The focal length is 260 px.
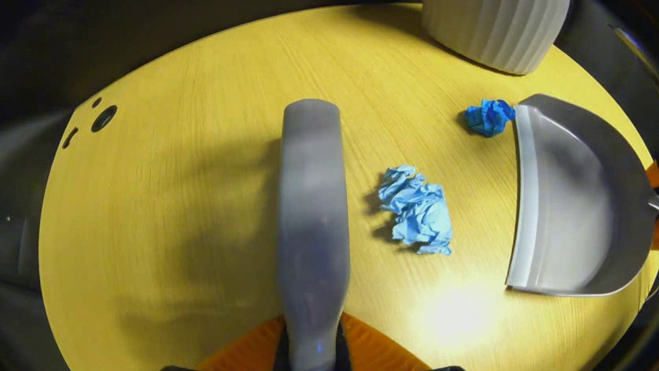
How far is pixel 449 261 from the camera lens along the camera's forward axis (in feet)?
0.557

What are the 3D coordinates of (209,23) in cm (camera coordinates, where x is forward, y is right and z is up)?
(26.6, -16.8, 27.7)

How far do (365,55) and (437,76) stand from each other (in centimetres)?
8.9

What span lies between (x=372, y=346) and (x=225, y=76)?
31.5 cm

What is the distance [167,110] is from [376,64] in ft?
0.806

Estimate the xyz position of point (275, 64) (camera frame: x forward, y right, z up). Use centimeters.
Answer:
(25.7, -6.0, 16.0)

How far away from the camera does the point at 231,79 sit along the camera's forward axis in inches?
9.85

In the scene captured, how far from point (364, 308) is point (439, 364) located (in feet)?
0.291

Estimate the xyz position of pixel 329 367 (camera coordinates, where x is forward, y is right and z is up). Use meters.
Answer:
(0.089, 0.002, -0.097)

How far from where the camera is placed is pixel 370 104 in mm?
229

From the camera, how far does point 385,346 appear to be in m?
0.097

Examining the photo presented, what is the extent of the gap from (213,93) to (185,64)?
11.1cm

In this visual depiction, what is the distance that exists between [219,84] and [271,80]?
2.49 inches

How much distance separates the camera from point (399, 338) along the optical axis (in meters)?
0.148

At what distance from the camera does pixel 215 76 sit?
25.5 cm

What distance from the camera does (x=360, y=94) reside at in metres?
0.234

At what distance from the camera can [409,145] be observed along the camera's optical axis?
20.9cm

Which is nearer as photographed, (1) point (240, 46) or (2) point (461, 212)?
(2) point (461, 212)

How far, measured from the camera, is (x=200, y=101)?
0.237m
